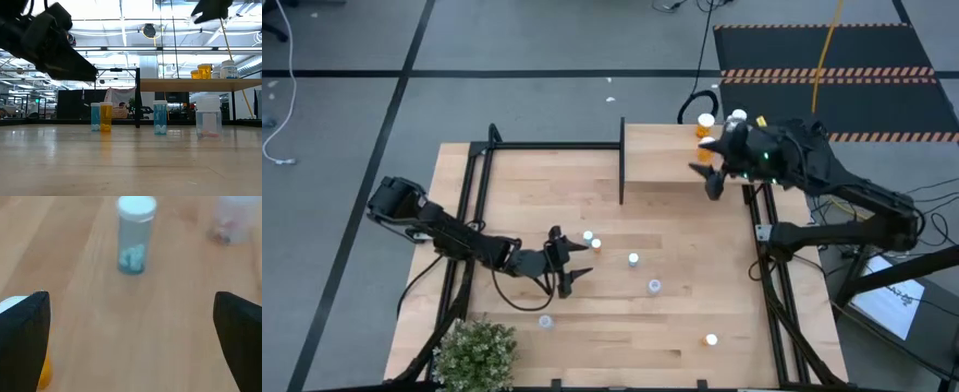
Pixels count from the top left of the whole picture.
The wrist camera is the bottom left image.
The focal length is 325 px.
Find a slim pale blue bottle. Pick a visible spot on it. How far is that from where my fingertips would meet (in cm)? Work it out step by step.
Where the fingertips would meet: at (129, 309), depth ≈ 11.0 cm
Slim pale blue bottle: at (134, 233), depth ≈ 22.5 cm
Ahead = object depth - fingertip depth = 22.5 - 11.0 = 11.5 cm
Right of the fingertips ≈ 1.4 cm
Down from the fingertips ≈ -3.3 cm
Straight-line distance = √(ahead² + right² + down²) = √(11.5² + 1.4² + (-3.3)²) = 12.0 cm
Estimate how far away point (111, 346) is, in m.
0.210
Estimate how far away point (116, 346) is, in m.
0.210
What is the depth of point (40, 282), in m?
0.250
